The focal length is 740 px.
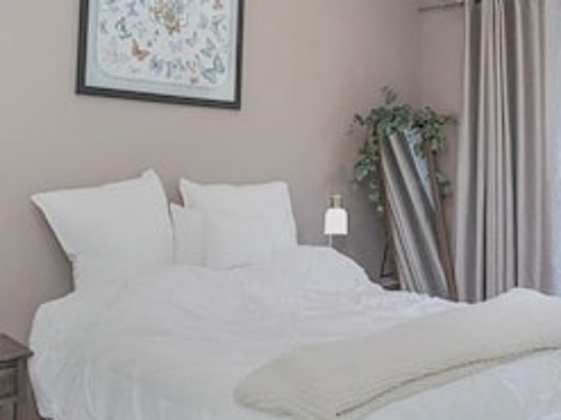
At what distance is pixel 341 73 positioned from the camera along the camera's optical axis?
4466 mm

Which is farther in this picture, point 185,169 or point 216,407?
point 185,169

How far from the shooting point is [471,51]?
4.49 meters

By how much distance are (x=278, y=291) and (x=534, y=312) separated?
1148mm

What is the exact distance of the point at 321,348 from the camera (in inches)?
83.0

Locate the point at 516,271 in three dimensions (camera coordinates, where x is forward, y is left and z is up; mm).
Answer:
(4302, -1405, -359)

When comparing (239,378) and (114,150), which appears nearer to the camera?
(239,378)

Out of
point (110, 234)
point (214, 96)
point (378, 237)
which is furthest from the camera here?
point (378, 237)

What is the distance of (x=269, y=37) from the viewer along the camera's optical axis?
160 inches

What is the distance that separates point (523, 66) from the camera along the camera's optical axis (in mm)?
4228

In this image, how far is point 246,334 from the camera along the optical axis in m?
2.64

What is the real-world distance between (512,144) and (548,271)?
30.6 inches

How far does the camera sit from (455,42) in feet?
15.6

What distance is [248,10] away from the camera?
395 centimetres

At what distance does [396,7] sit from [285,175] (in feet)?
4.94

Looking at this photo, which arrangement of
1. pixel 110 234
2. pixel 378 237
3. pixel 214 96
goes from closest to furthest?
pixel 110 234
pixel 214 96
pixel 378 237

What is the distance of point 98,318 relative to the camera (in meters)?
2.88

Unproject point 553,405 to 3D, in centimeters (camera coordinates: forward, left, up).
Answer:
(231, -86, -61)

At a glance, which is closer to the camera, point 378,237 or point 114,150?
point 114,150

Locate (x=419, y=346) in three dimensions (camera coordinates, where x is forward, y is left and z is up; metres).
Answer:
(2.14, -0.40, -0.39)

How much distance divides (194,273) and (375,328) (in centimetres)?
83

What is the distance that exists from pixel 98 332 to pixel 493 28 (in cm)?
294

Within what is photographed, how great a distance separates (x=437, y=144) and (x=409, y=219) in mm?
500
